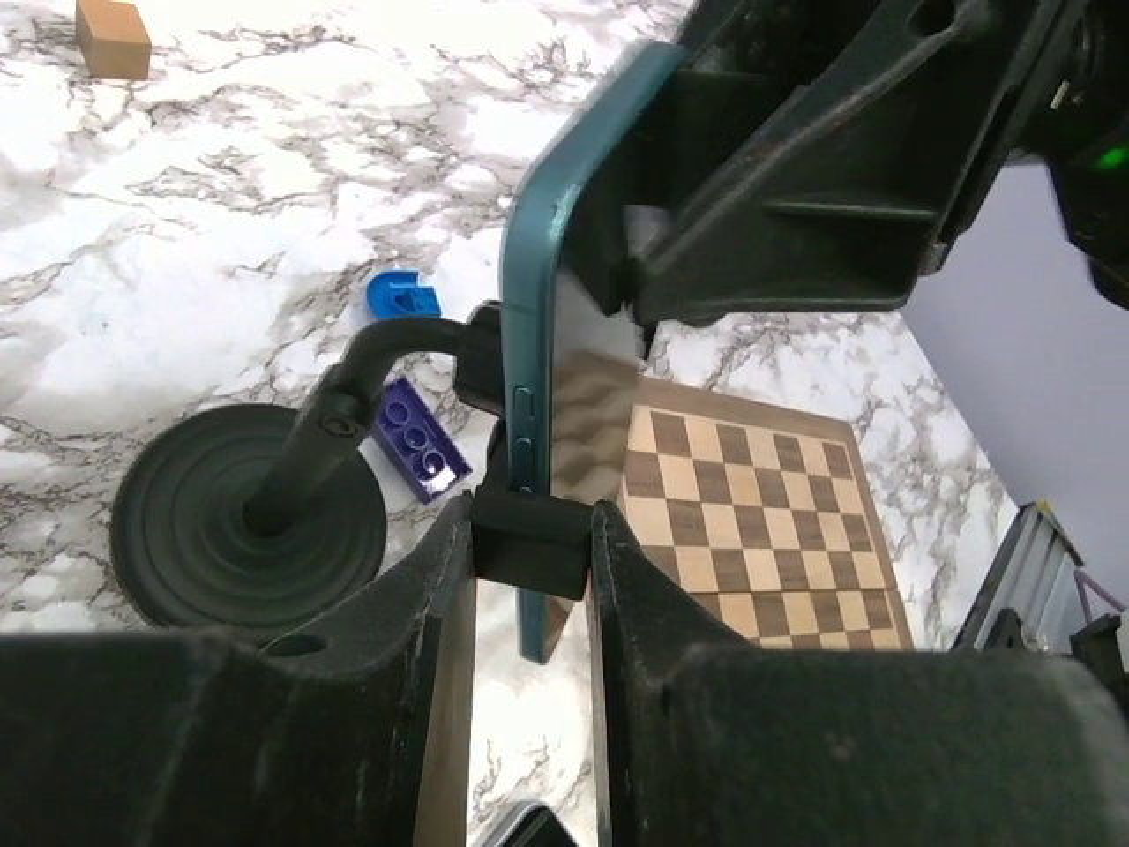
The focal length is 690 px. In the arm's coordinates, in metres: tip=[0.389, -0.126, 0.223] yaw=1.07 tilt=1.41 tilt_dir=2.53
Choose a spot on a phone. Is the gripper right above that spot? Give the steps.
Phone: pixel (530, 320)
Where the gripper would land: (539, 519)
Error right in the picture: about -0.026 m
Error up in the picture: about 0.018 m
Picture right, in the arm's axes = (cos(yaw), sin(yaw)) = (cos(1.07), sin(1.07)) = (0.480, 0.877)
Picture up, in the arm's axes = (-sin(yaw), cos(yaw)) = (-0.877, 0.480)
Move = error right * picture right + error up * picture up = -0.026 * (0.480, 0.877) + 0.018 * (-0.877, 0.480) = (-0.028, -0.014) m
Goal = tip + move = (0.389, -0.126) + (-0.028, -0.014) = (0.361, -0.140) m
Distance to move = sqrt((-0.028)^2 + (-0.014)^2) = 0.031 m
Lined up (within 0.02 m)? 0.031 >= 0.02, so no
